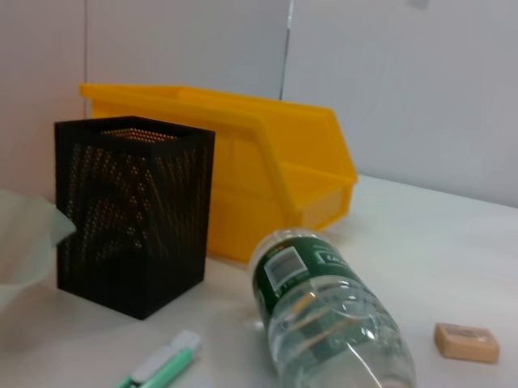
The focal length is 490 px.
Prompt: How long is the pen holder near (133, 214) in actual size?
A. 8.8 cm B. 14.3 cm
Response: B.

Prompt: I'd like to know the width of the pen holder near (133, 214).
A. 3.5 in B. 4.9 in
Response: A.

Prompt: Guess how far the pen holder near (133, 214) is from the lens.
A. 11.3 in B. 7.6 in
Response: A.

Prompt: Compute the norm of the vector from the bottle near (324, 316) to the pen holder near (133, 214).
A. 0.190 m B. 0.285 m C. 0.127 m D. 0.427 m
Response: C.

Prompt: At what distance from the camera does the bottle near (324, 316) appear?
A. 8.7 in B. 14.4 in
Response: A.

